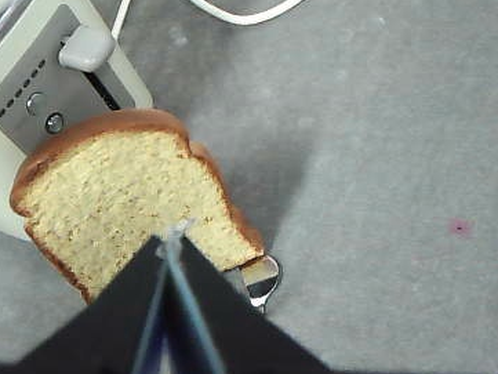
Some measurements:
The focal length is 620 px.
<question>Which side of the image, left or right, is nearer to the button at pixel [55, 115]?</question>
<answer>Left</answer>
<question>Which side of the gripper, from the camera's view, would a correct description put the button at pixel [55, 115] on, right or left?</question>
<answer>Left</answer>
